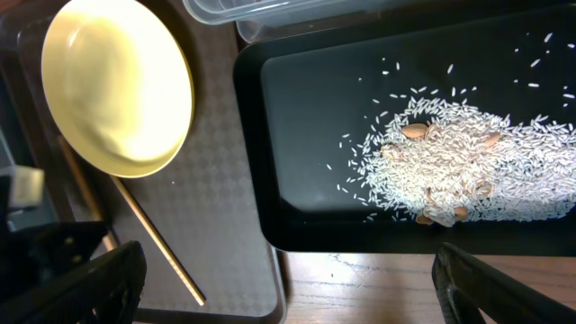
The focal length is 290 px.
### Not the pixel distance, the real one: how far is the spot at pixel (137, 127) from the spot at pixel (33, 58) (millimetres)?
155

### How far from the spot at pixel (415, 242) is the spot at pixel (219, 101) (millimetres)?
228

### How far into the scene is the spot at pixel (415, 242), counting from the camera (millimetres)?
261

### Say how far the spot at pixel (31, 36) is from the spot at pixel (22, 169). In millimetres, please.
164

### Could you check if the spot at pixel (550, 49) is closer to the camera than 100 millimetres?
No

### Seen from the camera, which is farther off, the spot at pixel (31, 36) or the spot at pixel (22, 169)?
spot at pixel (31, 36)

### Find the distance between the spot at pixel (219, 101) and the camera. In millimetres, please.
292

